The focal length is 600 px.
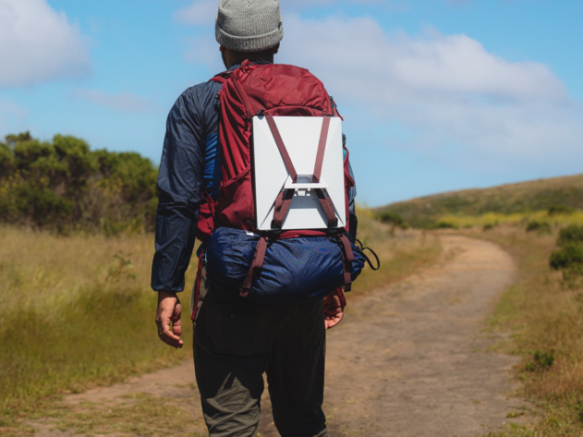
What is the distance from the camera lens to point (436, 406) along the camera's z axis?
4.53m

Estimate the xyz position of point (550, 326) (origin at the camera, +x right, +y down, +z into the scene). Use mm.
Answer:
(2852, 1192, 6626)

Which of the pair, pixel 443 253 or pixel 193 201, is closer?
pixel 193 201

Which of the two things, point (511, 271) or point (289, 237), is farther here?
point (511, 271)

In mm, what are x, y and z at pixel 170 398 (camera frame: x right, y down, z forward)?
(-976, 1452, 4821)

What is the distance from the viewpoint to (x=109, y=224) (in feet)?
38.5

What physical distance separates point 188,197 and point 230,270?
317 mm

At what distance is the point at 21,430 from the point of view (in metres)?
3.88

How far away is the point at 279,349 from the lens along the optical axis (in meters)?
2.15

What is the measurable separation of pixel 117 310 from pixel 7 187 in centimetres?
777

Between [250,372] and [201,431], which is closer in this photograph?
[250,372]

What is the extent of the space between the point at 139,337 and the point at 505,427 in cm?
413

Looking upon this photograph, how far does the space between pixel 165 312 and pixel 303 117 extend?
0.78 m

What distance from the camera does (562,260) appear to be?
39.1ft

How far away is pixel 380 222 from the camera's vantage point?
29.0 meters

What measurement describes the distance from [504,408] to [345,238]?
313 cm

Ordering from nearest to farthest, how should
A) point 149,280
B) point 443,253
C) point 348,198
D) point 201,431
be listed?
point 348,198 < point 201,431 < point 149,280 < point 443,253

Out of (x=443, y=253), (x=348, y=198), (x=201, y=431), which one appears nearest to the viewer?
(x=348, y=198)

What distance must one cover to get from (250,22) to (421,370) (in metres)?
4.56

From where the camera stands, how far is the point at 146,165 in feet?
47.7

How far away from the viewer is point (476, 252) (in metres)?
22.3

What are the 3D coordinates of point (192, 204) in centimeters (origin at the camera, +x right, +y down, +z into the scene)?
(-33, -5, 198)

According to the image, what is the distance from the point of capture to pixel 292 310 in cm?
202
